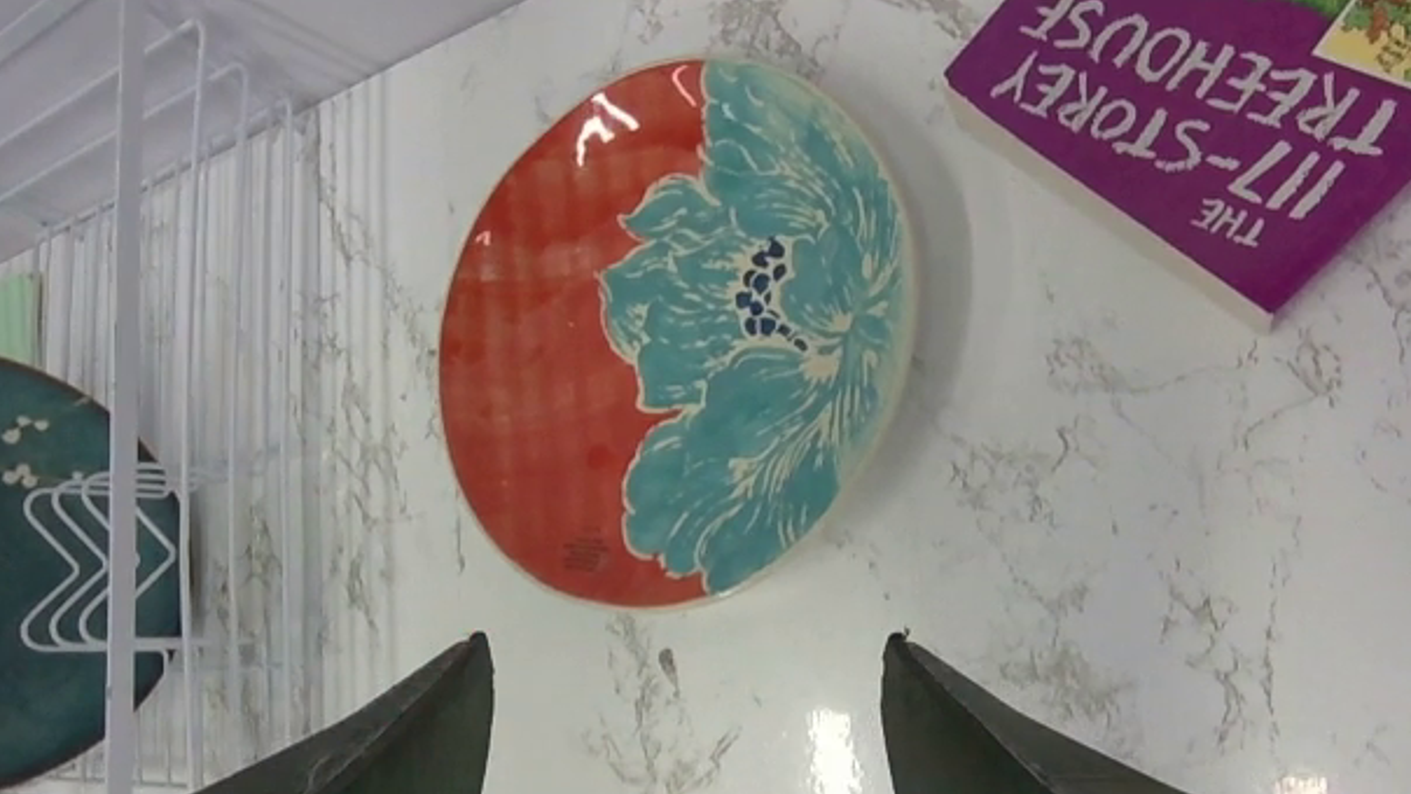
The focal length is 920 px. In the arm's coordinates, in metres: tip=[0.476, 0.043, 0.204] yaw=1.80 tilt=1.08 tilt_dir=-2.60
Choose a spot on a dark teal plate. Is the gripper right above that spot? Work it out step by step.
Dark teal plate: pixel (29, 708)
Where the gripper would land: (958, 660)
Error right in the picture ≈ -0.434 m
Error up in the picture ≈ -0.022 m
Picture right, in the arm's axes = (cos(yaw), sin(yaw)) = (cos(1.80), sin(1.80)) = (-0.227, 0.974)
Picture up, in the arm's axes = (-sin(yaw), cos(yaw)) = (-0.974, -0.227)
Move = error right × picture right + error up × picture up = -0.434 × (-0.227, 0.974) + (-0.022) × (-0.974, -0.227) = (0.120, -0.418) m
Target = tip + move = (0.476, 0.043) + (0.120, -0.418) = (0.596, -0.375) m
Distance to move = √(0.120² + (-0.418)²) = 0.435 m
Lined up (within 0.02 m)? 0.435 ≥ 0.02, so no
